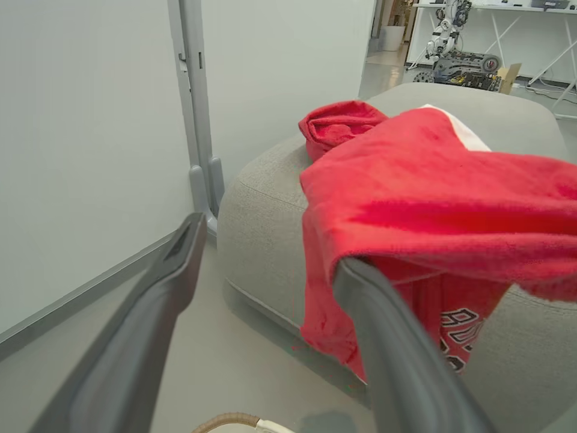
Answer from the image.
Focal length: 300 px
Does the spot at column 496, row 399 appear deeper in the image than the spot at column 184, row 408? Return a boolean.

False

Does the spot at column 264, row 208 appear deeper in the image than the spot at column 438, row 30? Return a boolean.

False

Does the seat located at column 261, row 198 appear deeper in the image than the spot at column 569, row 40? Return a boolean.

False

From where this photo was taken, how far away is the spot at column 256, row 255? [mm] A rough figure will do.

It's about 471 mm away.

In this picture, how far from the camera is the spot at column 6, row 262? [mm] A rough figure will do.

Around 420 mm.

how far away is the seat located at column 261, row 198 from the spot at column 496, row 399
[mm] A rough figure will do.

It's about 371 mm.

